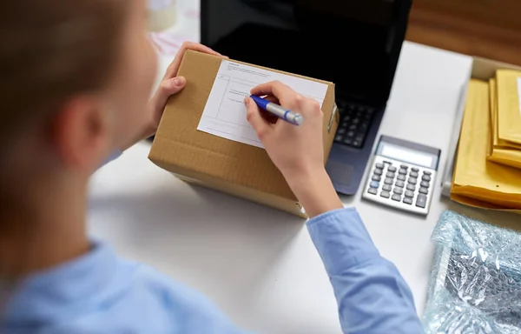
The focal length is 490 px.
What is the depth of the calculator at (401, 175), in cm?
75.7
